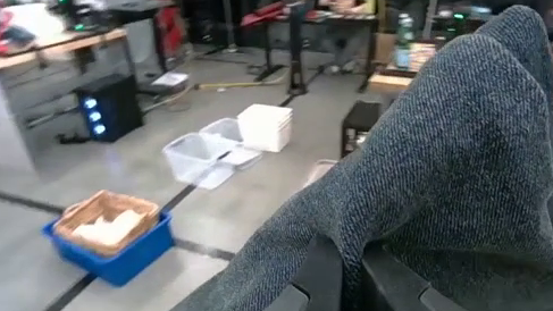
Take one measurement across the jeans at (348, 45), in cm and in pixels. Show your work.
True size: about 47.1 cm
Edges: (325, 45), (361, 45)
Size in pixels = 361 - 325 = 36 px
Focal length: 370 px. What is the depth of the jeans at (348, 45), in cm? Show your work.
Depth = focal length * true size / size in pixels = 370 * 47.1 / 36 = 484.1 cm
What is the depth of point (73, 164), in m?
3.36
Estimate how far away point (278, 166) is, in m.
3.17
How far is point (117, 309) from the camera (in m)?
1.97
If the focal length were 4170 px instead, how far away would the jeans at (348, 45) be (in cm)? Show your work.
Depth = focal length * true size / size in pixels = 4170 * 47.1 / 36 = 5455.8 cm
